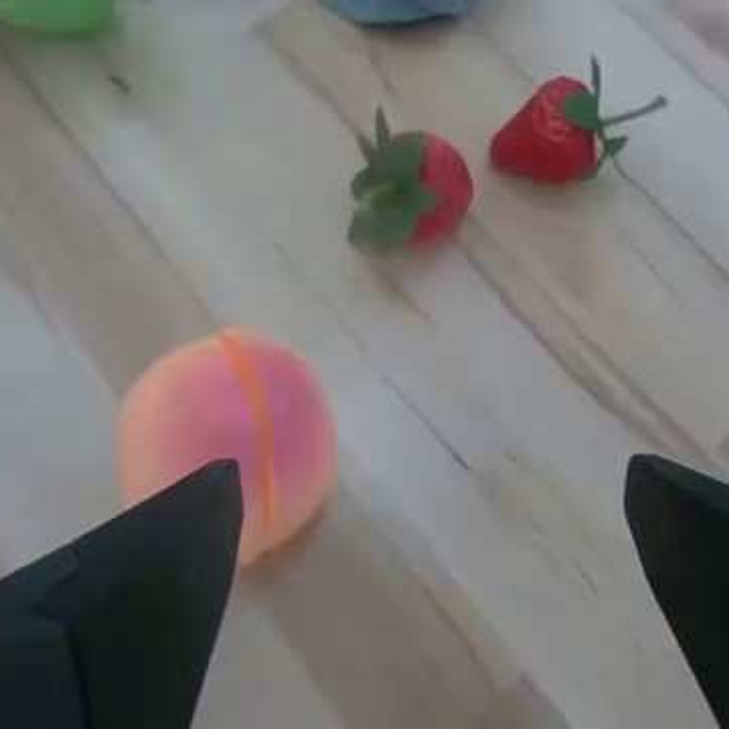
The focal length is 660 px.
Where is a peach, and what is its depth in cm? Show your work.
Pixel: (231, 444)
Edges: (134, 387), (329, 491)
Size in pixels = √((329 - 134)² + (491 - 387)²) = 221 px
Real size ≈ 5.0 cm
Depth = focal length × real size / size in pixels = 660 × 5.0 / 221 = 14.9 cm
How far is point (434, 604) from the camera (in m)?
0.17
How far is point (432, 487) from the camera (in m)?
0.18
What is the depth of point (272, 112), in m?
0.23
